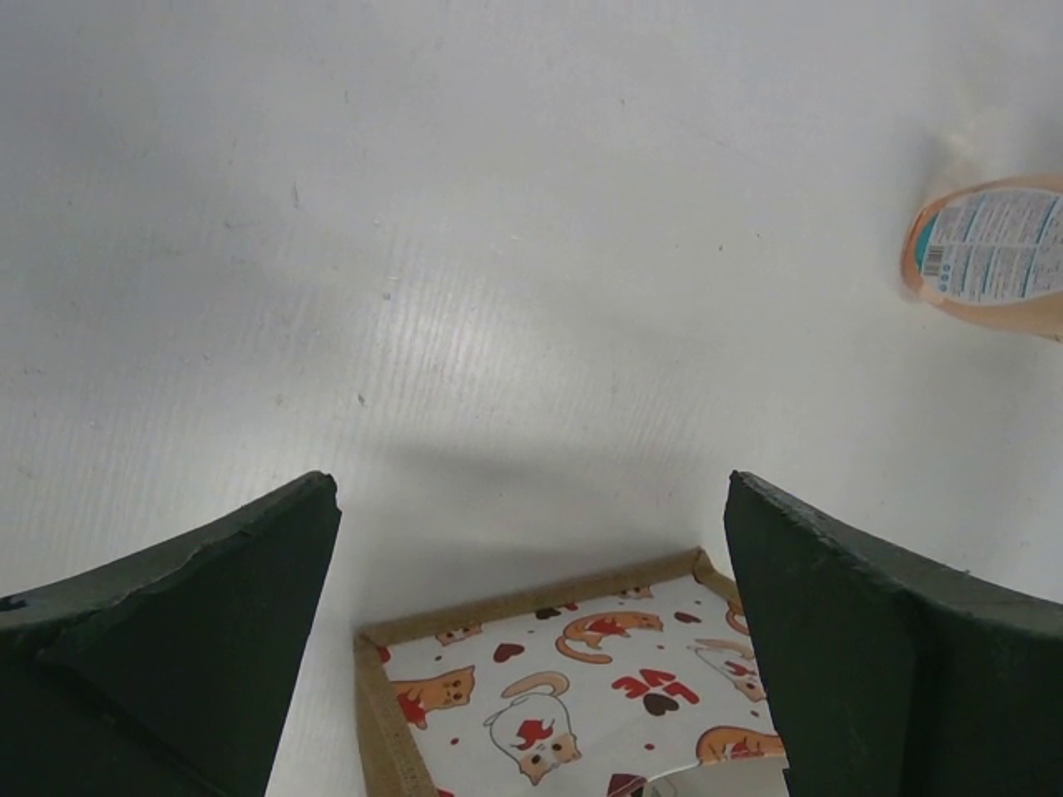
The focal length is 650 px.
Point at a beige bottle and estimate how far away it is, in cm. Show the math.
Location: (984, 248)
Opposite edges: (982, 185), (982, 324)
Apparent size = 324 - 185 = 139 px
Real size ≈ 8.3 cm
Depth = focal length × real size / apparent size = 650 × 8.3 / 139 = 38.8 cm
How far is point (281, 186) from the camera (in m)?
0.258
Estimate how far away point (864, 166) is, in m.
0.386
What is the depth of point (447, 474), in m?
0.323
